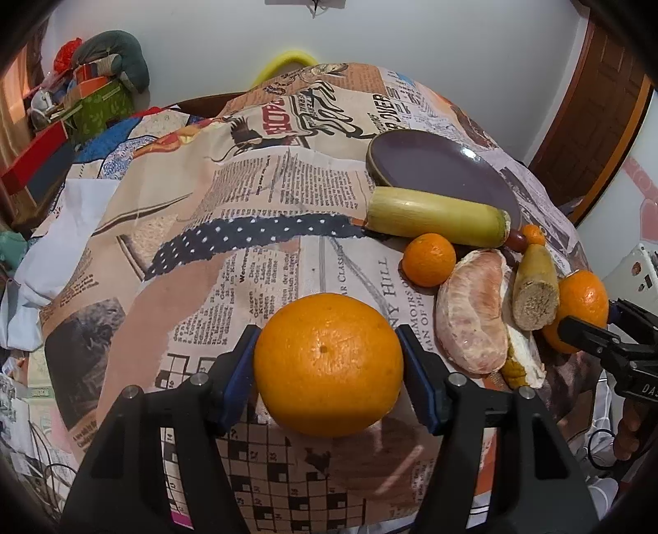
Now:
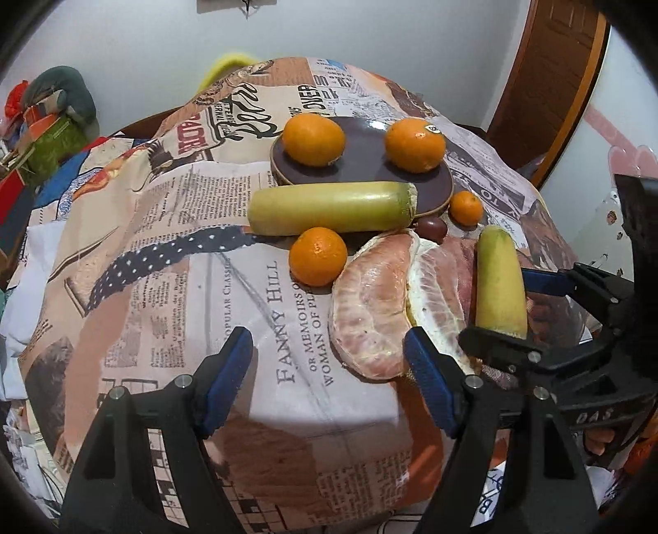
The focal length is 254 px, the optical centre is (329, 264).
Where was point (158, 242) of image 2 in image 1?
[257, 216]
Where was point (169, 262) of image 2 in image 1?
[274, 239]
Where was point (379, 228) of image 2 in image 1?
[478, 244]
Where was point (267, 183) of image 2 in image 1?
[367, 182]
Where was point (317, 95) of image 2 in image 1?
[391, 107]
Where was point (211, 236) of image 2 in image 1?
[321, 221]
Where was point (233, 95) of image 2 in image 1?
[314, 90]
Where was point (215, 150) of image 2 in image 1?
[310, 139]
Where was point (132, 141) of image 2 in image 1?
[188, 116]
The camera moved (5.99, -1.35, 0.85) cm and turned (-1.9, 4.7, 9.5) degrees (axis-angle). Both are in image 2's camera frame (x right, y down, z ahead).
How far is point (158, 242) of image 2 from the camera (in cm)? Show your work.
In image 1: (257, 216)
Lens distortion: too large to triangulate
Depth ≈ 16.3 cm
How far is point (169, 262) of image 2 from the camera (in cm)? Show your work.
In image 1: (274, 239)
Lens distortion: too large to triangulate
Depth ≈ 15.2 cm
